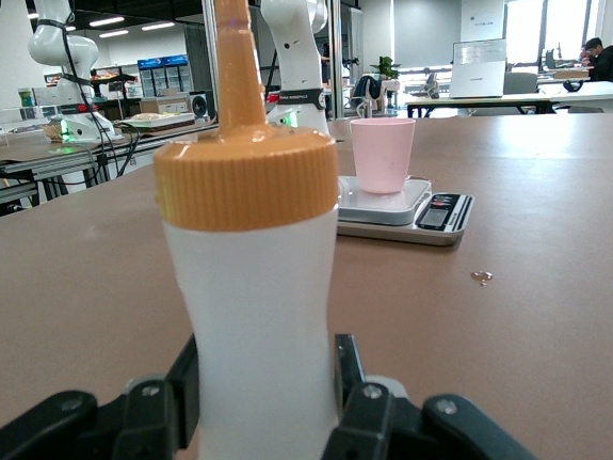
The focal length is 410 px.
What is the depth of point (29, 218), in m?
0.628
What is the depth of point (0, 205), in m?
1.263
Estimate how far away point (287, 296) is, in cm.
10.6
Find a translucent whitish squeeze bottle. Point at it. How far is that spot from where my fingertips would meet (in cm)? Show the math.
Where the fingertips would meet: pixel (274, 355), depth ≈ 16.4 cm
Translucent whitish squeeze bottle: pixel (248, 193), depth ≈ 9.3 cm
Forward = object depth - fingertip depth = 9.3 - 16.4 = -7.1 cm
Right of the fingertips ≈ -0.1 cm
Down from the fingertips ≈ -6.2 cm
Straight-line distance = √(forward² + right² + down²) = √((-7.1)² + (-0.1)² + (-6.2)²) = 9.4 cm
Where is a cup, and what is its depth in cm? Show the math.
Pixel: (381, 140)
Edge pixels: (354, 156), (409, 156)
Apparent size = 409 - 354 = 55 px
Physical size ≈ 6.4 cm
Distance = focal length × physical size / apparent size = 410 × 6.4 / 55 = 47.7 cm
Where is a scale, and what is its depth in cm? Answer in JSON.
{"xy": [414, 215], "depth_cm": 45.1}
